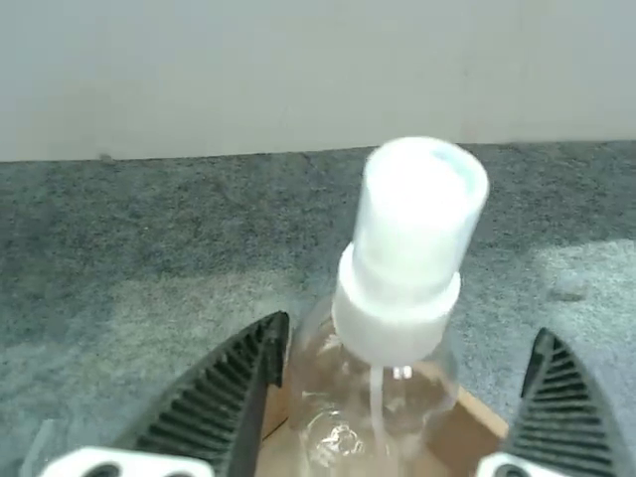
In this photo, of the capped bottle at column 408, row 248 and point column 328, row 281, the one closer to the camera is the capped bottle at column 408, row 248.
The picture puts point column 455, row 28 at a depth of 26 cm.
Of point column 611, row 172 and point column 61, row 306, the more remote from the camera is point column 611, row 172.
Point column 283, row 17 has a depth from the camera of 24 cm.
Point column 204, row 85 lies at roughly 26 cm from the camera.
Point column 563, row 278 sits 24 cm from the camera.
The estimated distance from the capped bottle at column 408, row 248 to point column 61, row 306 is 21 cm.
